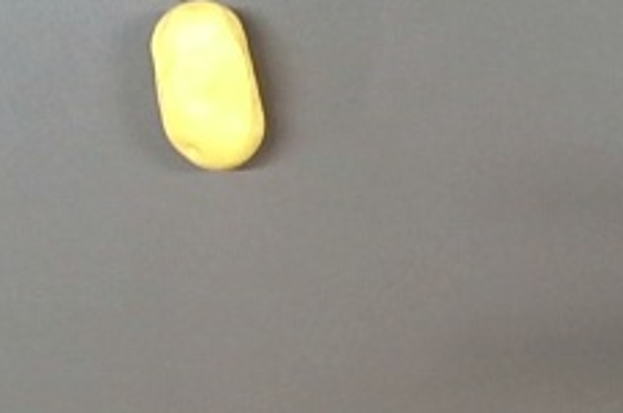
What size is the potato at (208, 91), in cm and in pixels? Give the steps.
Actual size ~ 9.0 cm
Edge pixels: (190, 0), (224, 171)
Size in the image = sqrt((224 - 190)**2 + (171 - 0)**2) = 174 px
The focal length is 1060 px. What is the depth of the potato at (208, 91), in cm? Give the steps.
Distance from the camera = focal length * actual size / size in the image = 1060 * 9.0 / 174 = 54.8 cm
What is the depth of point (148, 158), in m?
0.614
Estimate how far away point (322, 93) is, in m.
0.607
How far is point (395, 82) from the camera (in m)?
0.607
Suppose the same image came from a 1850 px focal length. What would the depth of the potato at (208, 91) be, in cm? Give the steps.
Distance from the camera = focal length * actual size / size in the image = 1850 * 9.0 / 174 = 95.7 cm
